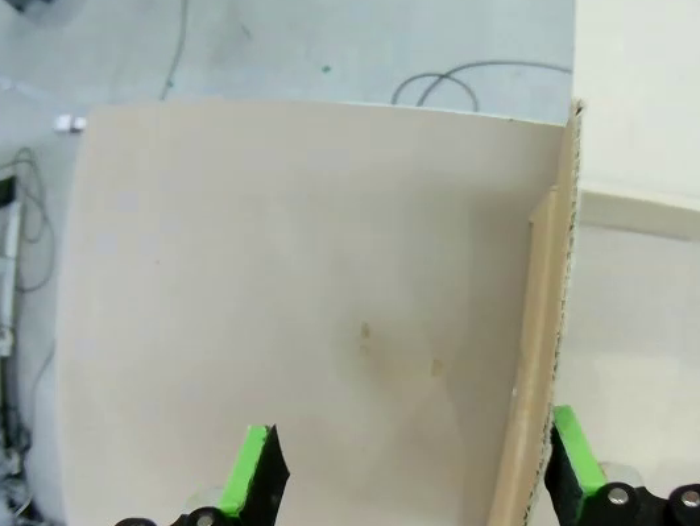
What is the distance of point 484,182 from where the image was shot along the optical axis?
334 mm

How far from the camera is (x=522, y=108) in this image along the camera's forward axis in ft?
4.015

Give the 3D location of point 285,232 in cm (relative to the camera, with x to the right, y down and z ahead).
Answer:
(-5.0, -2.4, 36.8)

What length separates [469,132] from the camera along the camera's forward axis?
1.111 feet

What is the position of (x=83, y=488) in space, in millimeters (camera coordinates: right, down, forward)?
(-283, 232, 410)

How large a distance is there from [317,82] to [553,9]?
0.751 metres

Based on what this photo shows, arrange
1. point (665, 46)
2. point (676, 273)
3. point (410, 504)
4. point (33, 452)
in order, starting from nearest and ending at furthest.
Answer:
point (665, 46) < point (676, 273) < point (410, 504) < point (33, 452)

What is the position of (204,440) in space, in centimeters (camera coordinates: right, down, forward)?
(-12.5, 15.0, 37.7)

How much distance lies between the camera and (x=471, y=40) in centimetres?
126.5

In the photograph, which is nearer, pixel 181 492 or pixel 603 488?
pixel 603 488

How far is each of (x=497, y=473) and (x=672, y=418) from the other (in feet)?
0.466

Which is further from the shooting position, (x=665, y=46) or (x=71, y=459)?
(x=71, y=459)

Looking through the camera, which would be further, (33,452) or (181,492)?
(33,452)

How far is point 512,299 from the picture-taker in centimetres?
32.6

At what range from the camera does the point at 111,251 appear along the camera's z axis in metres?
0.411

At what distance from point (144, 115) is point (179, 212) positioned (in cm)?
10.9

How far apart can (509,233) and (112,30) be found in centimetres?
185.9

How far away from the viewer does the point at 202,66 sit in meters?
1.469

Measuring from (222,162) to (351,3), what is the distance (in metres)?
1.221

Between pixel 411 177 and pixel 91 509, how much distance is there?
0.456 m

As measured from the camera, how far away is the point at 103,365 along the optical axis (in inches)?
16.03

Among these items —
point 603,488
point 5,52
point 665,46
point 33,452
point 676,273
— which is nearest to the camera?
point 603,488

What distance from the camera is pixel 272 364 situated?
36.5cm
